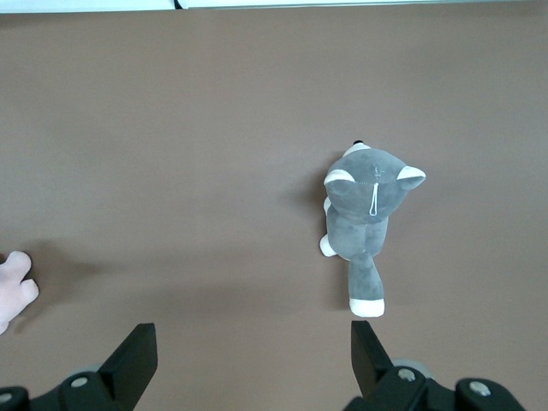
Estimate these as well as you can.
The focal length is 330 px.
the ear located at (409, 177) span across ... 0.03 metres.
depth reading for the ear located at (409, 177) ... 0.45 metres.
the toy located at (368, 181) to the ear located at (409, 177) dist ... 0.06 metres.
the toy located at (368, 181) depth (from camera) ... 0.45 metres.
